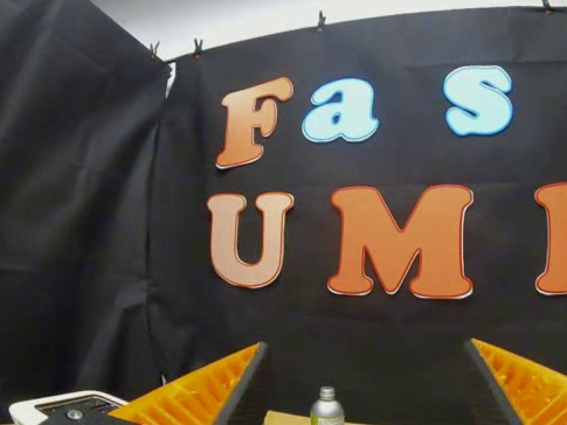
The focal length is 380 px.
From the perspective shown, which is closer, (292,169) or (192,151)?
(292,169)

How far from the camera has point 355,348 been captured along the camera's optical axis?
915mm

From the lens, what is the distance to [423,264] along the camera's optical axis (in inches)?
34.09

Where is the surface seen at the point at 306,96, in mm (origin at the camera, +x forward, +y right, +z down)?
(1140, 62, -412)

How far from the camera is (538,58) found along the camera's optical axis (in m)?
0.841

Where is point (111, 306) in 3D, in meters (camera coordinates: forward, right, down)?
(1.156, -0.586, 0.356)

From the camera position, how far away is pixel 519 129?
2.696 feet

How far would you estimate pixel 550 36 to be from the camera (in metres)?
0.850

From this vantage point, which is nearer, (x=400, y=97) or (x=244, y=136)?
(x=400, y=97)

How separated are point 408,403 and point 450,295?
0.345m

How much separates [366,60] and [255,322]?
96.8 centimetres

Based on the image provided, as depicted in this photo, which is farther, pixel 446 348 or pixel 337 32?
pixel 337 32

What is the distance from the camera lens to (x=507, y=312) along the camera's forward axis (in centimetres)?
75.5

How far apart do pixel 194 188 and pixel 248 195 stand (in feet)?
0.780

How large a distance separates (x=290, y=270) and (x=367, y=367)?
36.3cm

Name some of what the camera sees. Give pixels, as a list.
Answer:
- toaster (60, 404)

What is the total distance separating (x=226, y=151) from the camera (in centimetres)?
124.0

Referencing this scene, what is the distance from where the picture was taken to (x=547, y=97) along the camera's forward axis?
80.4 cm
